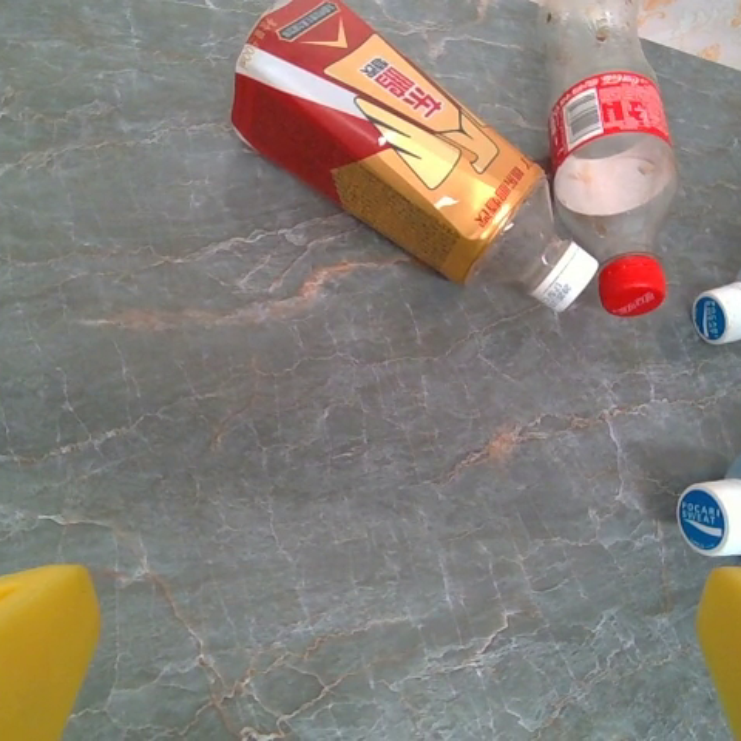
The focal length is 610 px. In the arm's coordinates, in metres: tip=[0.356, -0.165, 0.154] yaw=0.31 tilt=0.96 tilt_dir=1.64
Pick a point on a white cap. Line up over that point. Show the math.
White cap: at (724, 516)
Where the gripper would land: (271, 641)
Offset right in the image ≈ 0.167 m
Offset up in the image ≈ 0.045 m
Image right, in the arm's axes = (cos(yaw), sin(yaw)) = (cos(0.31), sin(0.31)) = (0.952, 0.305)
Image up, in the arm's axes = (-sin(yaw), cos(yaw)) = (-0.305, 0.952)
Move = offset right × image right + offset up × image up = 0.167 × (0.952, 0.305) + 0.045 × (-0.305, 0.952) = (0.145, 0.094) m
Target = tip + move = (0.356, -0.165) + (0.145, 0.094) = (0.501, -0.071) m
Distance to move = √(0.145² + 0.094²) = 0.173 m
Already lined up (within 0.02 m)? 0.173 ≥ 0.02, so no
